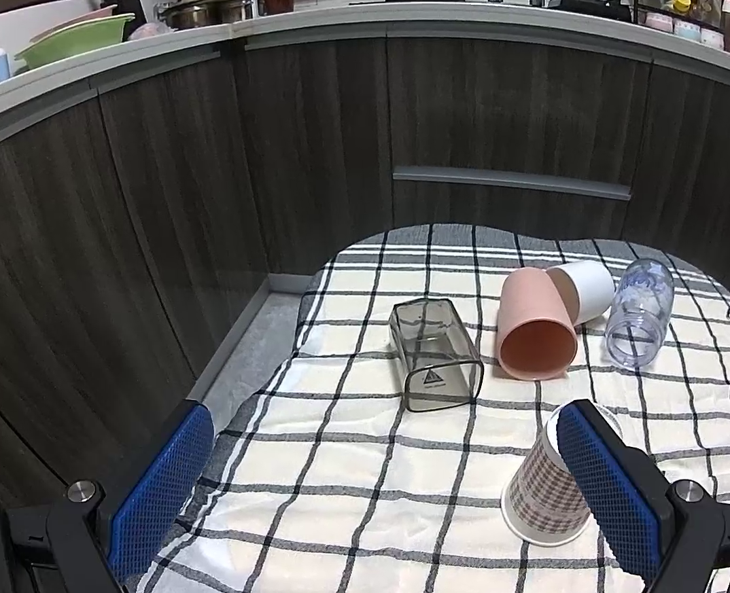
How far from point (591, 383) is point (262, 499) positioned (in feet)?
1.035

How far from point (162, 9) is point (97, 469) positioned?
1.453 m

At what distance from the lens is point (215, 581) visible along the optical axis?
0.762ft

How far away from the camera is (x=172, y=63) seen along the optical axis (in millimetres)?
681

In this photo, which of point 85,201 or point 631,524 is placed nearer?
point 631,524

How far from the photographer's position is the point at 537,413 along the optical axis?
339 millimetres

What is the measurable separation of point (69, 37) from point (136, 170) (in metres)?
0.447

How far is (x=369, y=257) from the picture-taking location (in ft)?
1.845

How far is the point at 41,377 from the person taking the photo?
18.95 inches

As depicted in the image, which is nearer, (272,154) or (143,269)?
(143,269)

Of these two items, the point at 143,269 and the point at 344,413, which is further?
the point at 143,269

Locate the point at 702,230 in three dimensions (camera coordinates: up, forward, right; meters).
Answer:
(0.170, 0.835, 0.896)

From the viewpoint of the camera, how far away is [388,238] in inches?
23.68

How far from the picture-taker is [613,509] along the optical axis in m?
0.071

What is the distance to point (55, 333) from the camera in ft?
1.677

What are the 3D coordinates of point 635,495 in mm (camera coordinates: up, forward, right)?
(-41, 65, 54)

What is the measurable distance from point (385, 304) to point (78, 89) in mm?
573
